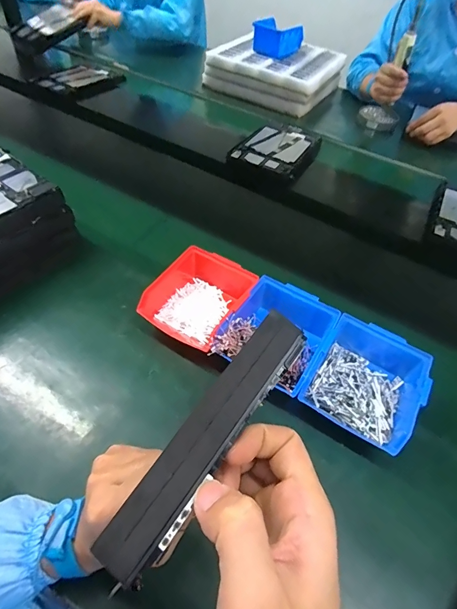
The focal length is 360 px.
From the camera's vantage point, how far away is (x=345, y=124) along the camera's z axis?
47.82 inches

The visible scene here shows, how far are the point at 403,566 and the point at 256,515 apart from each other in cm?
32.1

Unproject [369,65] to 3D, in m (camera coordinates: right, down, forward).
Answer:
(0.442, -0.750, 1.129)

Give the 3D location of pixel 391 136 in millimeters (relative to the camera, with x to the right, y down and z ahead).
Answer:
(497, -511, 1098)

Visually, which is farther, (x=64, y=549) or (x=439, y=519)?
(x=439, y=519)

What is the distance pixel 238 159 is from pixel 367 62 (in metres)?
0.671

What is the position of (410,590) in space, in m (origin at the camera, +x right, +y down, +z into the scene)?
(0.177, 0.279, 0.350)

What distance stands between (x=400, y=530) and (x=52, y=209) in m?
0.611

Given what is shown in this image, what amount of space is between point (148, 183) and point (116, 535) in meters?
0.984

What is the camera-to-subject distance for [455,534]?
380mm

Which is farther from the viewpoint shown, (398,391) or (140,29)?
(140,29)

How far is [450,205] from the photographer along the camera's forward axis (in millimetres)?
763

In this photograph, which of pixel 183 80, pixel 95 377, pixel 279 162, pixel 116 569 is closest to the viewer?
pixel 116 569

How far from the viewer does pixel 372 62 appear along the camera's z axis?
1.129 m

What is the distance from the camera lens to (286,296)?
51.4cm

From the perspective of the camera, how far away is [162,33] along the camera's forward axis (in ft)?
4.170

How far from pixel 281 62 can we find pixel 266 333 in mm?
1134

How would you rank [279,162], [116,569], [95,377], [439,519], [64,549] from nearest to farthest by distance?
[116,569], [64,549], [439,519], [95,377], [279,162]

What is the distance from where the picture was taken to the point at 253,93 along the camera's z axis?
3.504ft

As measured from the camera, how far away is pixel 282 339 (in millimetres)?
206

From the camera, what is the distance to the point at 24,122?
99.2cm

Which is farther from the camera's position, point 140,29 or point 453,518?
point 140,29

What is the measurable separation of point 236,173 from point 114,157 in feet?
1.234
